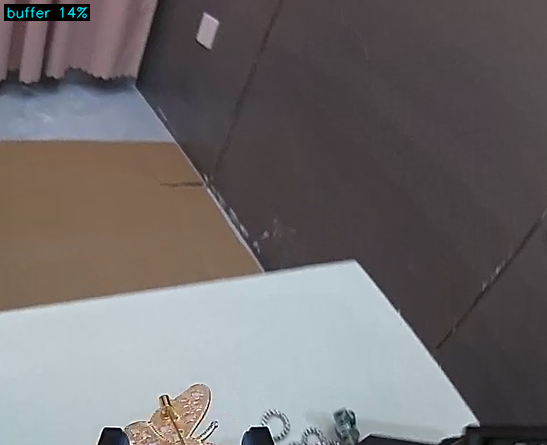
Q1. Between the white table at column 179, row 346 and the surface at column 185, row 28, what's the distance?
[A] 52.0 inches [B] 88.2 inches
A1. A

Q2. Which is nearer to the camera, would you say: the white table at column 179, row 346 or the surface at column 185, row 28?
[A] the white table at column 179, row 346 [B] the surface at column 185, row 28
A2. A

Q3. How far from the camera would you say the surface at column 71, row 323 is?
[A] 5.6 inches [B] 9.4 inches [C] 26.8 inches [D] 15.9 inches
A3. B

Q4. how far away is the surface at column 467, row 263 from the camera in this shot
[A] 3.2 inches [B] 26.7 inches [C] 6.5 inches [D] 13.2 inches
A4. B

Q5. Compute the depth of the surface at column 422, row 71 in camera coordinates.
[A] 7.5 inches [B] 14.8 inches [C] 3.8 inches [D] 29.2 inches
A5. D

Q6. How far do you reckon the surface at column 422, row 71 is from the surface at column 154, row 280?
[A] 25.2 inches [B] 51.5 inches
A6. A

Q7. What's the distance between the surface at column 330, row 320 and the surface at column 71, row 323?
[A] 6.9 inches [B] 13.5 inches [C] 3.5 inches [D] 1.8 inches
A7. A

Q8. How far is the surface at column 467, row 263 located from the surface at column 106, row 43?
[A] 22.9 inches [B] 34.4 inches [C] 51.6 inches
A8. C

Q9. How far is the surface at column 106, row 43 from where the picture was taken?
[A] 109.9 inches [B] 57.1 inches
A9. B

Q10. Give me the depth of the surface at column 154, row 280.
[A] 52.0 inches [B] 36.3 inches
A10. B

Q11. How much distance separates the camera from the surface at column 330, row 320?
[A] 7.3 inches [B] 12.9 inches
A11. B

